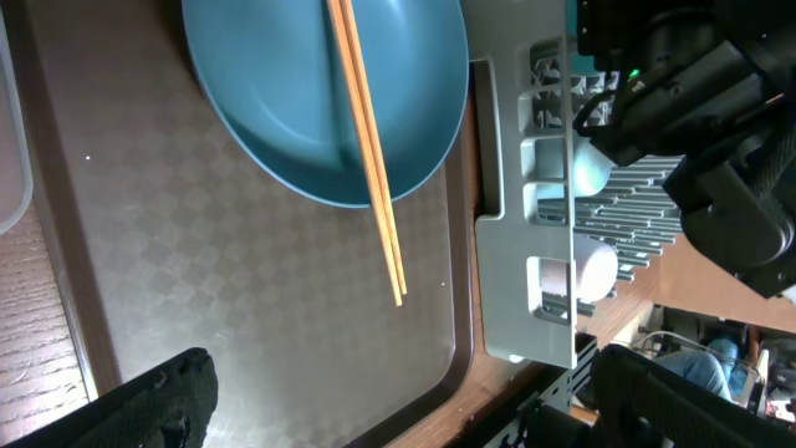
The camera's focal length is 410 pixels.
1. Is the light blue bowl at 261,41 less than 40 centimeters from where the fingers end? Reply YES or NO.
YES
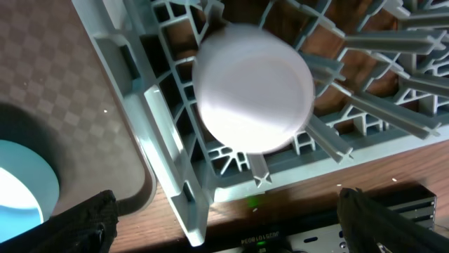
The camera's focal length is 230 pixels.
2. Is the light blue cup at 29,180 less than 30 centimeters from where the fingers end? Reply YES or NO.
YES
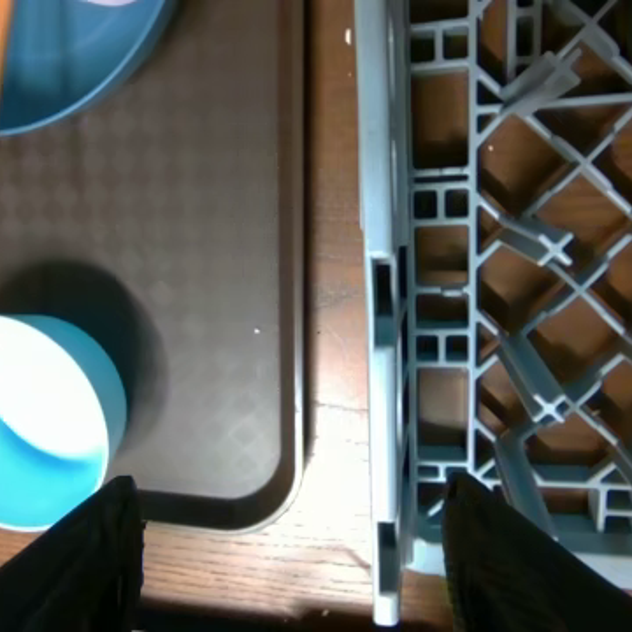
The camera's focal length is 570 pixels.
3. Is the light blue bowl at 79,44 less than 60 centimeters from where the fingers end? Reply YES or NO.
YES
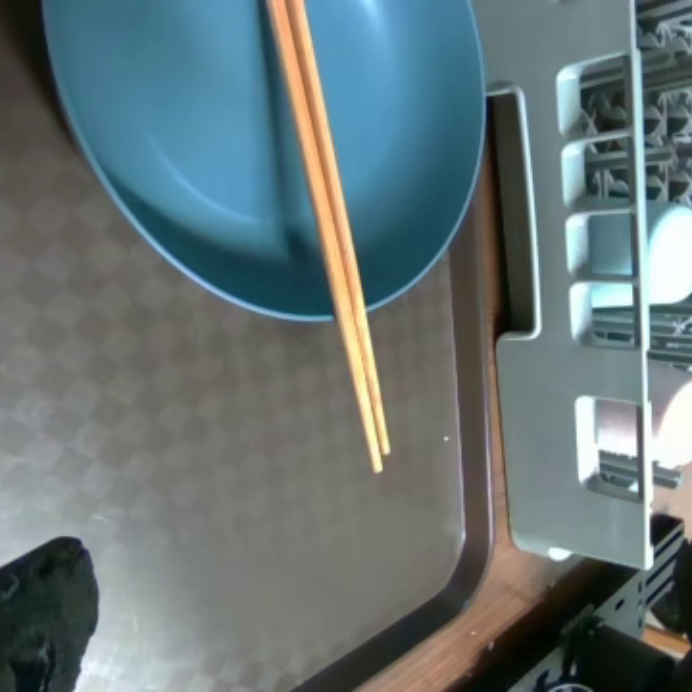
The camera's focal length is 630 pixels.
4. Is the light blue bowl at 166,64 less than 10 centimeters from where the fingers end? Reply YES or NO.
NO
